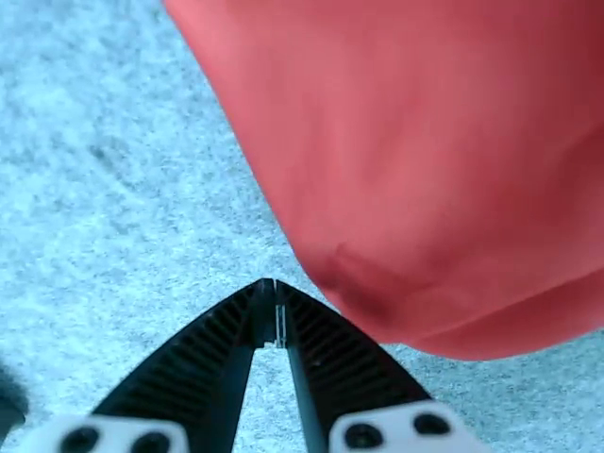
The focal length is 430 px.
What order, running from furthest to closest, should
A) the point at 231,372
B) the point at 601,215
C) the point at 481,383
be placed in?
1. the point at 481,383
2. the point at 601,215
3. the point at 231,372

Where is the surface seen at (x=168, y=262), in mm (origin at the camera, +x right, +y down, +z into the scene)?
(-39, 13, 141)

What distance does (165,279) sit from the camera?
0.14 meters

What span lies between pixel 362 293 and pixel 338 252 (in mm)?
19

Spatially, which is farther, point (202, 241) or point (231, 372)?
point (202, 241)

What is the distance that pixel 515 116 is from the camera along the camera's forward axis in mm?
119

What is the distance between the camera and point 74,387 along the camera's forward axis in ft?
0.59

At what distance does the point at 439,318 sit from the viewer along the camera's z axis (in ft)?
0.50

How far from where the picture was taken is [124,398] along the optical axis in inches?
3.28

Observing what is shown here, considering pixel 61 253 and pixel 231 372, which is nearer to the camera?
pixel 231 372

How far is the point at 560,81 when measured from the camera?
4.51 inches

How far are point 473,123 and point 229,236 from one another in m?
0.08

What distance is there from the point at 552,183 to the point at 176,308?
0.13m

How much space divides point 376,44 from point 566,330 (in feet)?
0.41

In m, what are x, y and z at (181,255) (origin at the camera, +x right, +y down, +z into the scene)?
(-0.035, 0.011, 0.139)

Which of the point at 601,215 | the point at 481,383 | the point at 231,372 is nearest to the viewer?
the point at 231,372

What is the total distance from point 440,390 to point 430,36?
0.14 metres

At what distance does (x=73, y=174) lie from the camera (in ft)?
0.40

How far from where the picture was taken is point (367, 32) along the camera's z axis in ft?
0.35

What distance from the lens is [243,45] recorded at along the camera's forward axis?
0.11 metres

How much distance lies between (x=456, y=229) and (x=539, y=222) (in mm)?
25

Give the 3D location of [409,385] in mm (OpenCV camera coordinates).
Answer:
(24, 33, 87)
